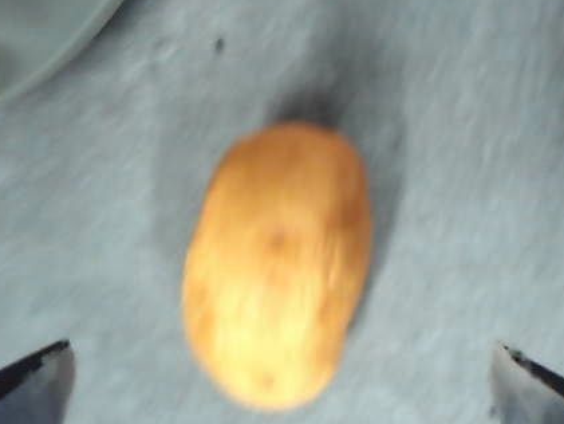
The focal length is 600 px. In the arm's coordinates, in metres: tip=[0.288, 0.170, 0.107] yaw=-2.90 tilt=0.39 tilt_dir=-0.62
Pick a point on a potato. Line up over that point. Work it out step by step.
Potato: at (279, 248)
Going straight down, the gripper lands at: (338, 312)
Offset right in the image ≈ -0.017 m
Offset up in the image ≈ 0.020 m
Image right, in the arm's axes = (cos(yaw), sin(yaw)) = (cos(-2.90), sin(-2.90)) = (-0.971, -0.239)
Image up, in the arm's axes = (-sin(yaw), cos(yaw)) = (0.239, -0.971)
Move = offset right × image right + offset up × image up = -0.017 × (-0.971, -0.239) + 0.020 × (0.239, -0.971) = (0.021, -0.015) m
New position = tip + move = (0.288, 0.170) + (0.021, -0.015) = (0.309, 0.155) m
Length of the move = √(0.021² + (-0.015)²) = 0.026 m
Lined up before the move (within 0.02 m)? 0.026 ≥ 0.02, so no
